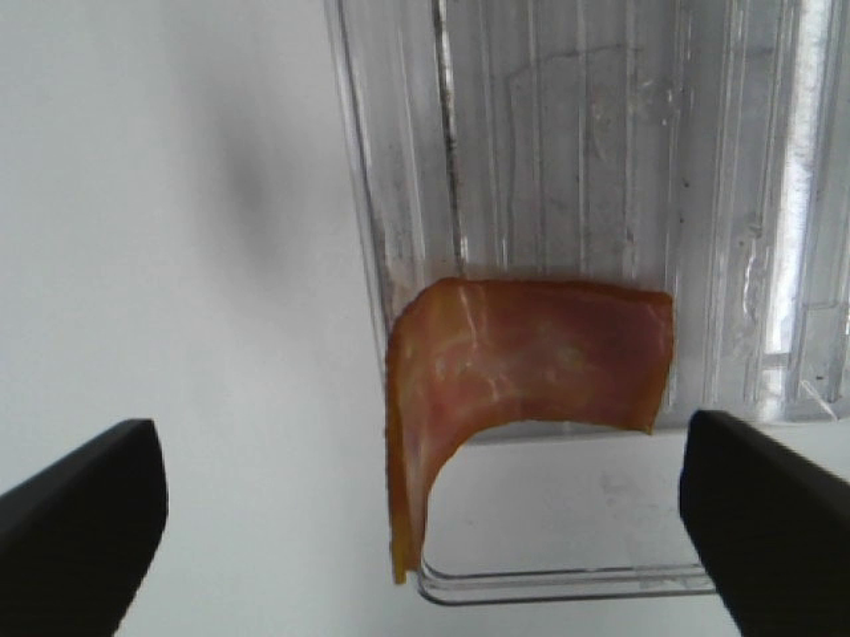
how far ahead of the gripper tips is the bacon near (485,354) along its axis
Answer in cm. 5.7 centimetres
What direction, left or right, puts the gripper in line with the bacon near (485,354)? Right
